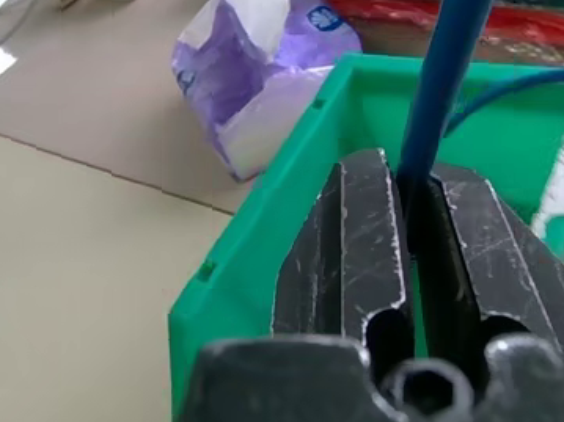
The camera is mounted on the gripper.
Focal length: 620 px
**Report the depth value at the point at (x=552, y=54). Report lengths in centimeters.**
31 centimeters

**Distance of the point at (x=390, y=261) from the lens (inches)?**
3 inches

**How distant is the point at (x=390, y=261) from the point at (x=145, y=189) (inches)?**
14 inches

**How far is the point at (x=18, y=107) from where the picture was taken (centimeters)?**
55 centimeters

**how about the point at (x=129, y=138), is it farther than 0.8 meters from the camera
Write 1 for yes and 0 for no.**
0

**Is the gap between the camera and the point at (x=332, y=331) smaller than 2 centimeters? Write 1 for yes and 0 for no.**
0

